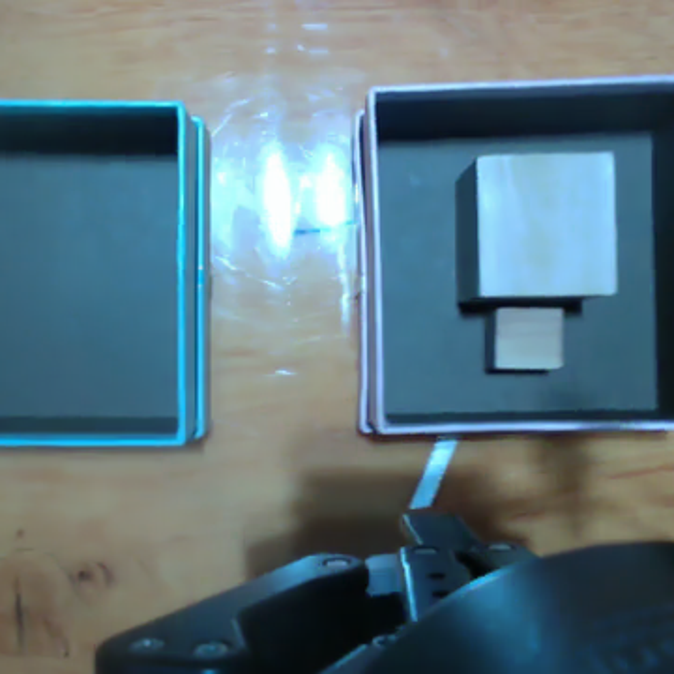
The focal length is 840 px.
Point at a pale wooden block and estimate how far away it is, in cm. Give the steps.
Location: (547, 193)
Opposite edges: (545, 153), (548, 295)
Span in pixels = √((548 − 545)² + (295 − 153)²) = 142 px
Real span ≈ 6.0 cm
Depth = focal length × real span ÷ span in pixels = 840 × 6.0 ÷ 142 = 35.5 cm
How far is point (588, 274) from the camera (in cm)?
36.2
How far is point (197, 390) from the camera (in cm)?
40.0
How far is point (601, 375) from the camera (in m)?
0.425
